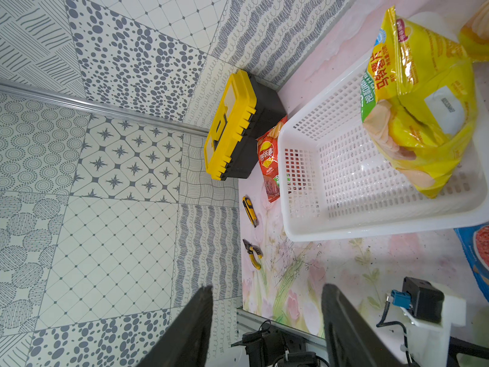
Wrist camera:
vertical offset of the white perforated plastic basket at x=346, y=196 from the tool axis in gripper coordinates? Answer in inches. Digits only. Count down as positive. 5.8
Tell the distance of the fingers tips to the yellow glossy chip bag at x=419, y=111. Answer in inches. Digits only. 8.5
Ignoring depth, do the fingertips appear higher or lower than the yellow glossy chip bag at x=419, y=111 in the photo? lower
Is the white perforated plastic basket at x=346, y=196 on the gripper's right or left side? right
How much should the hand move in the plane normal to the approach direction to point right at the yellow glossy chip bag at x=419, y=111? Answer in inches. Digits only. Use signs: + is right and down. 5.9, -2.1
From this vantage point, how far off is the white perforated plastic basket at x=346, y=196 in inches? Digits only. 17.9
